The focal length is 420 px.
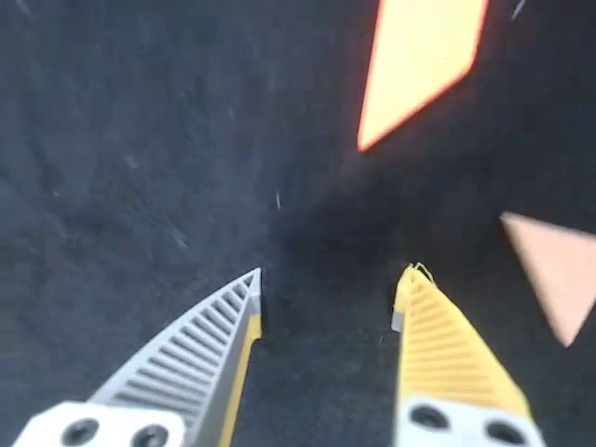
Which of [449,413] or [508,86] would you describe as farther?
[508,86]

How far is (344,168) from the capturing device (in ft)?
0.425

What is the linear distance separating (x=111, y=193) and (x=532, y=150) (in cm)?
13.1

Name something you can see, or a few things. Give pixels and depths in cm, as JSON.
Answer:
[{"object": "tan triangle", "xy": [559, 269], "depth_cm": 13.6}, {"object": "orange parallelogram", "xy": [419, 65], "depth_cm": 12.1}]

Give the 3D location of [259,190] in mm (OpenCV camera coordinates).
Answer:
(-12, -11, 132)

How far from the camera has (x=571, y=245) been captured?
0.134 metres

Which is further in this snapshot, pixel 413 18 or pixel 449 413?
pixel 413 18

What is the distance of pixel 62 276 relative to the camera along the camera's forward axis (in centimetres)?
14.4

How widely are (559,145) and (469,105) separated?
0.030m

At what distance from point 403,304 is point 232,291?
4.7 centimetres

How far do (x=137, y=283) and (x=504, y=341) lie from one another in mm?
127

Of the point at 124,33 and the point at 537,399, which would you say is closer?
the point at 124,33

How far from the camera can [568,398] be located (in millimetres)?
151

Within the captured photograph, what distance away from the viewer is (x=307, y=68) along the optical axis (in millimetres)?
122

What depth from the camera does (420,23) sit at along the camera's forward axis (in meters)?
0.117

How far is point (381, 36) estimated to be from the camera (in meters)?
0.118

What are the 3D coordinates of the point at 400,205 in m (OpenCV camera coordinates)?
(0.032, -0.006, 0.132)

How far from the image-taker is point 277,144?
5.05 inches
